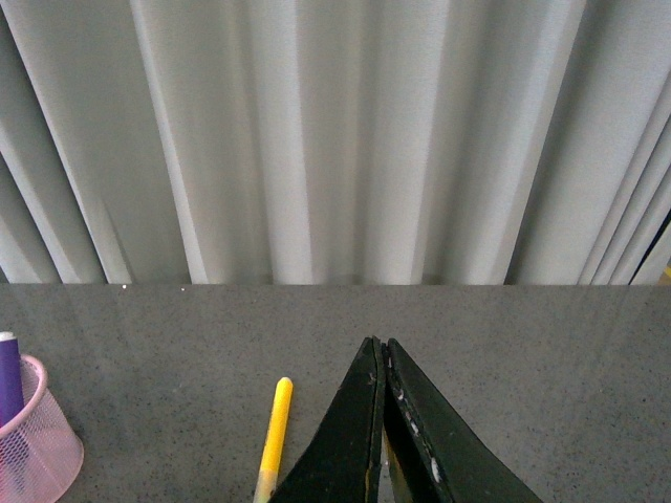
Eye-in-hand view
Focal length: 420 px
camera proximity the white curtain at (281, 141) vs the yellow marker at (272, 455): the yellow marker
